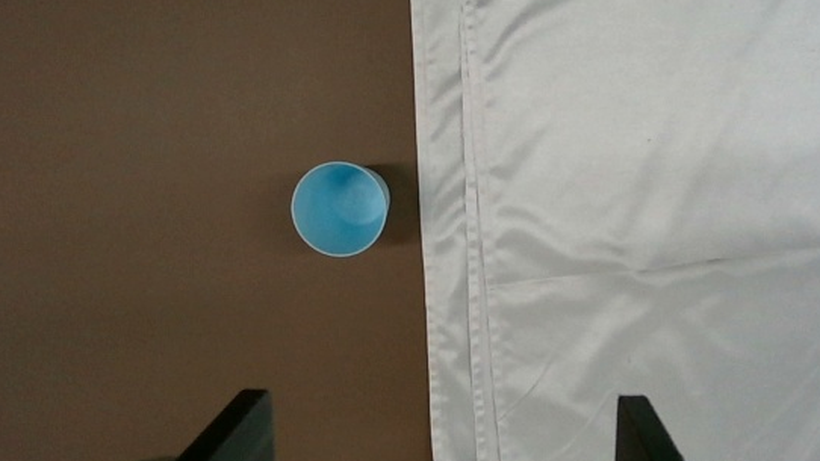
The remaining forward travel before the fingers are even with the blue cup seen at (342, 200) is 39 cm.
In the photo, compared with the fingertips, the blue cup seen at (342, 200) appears higher.
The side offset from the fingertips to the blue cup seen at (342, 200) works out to 12 cm left.
